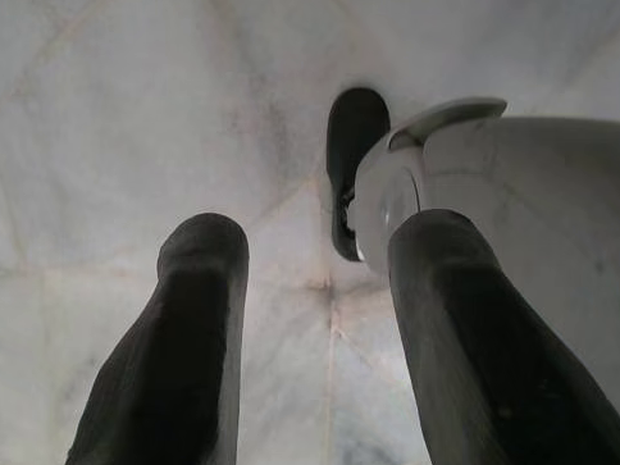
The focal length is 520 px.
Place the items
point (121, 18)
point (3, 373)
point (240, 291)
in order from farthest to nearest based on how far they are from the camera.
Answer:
point (3, 373)
point (121, 18)
point (240, 291)

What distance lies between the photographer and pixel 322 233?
609mm

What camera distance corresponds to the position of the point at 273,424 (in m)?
0.67

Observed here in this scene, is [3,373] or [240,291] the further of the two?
[3,373]

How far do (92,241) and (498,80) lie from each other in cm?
49.6

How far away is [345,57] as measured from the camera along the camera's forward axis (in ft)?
1.84

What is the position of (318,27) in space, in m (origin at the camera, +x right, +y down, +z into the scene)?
(0.009, -0.219, 0.554)

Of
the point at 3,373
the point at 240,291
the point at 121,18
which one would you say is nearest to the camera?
the point at 240,291

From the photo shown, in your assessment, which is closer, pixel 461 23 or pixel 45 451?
pixel 461 23

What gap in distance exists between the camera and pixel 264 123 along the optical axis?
580 millimetres

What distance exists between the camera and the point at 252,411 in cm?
66.3

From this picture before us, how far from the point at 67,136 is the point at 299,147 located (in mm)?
267

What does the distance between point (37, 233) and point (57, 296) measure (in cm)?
8.1

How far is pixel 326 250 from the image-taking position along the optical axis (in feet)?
2.01

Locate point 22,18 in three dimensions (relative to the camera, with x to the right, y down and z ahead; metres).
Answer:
(-0.317, -0.236, 0.553)

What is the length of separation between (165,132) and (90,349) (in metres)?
0.29

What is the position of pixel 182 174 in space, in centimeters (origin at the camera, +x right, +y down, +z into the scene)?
(-14.6, -6.6, 59.5)

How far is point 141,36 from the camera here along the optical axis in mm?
557

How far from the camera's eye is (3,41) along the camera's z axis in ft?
1.83

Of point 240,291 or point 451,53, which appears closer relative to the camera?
point 240,291

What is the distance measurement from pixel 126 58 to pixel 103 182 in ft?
0.47

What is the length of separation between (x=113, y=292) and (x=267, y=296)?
18.8 cm

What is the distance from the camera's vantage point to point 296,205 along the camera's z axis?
0.60 m
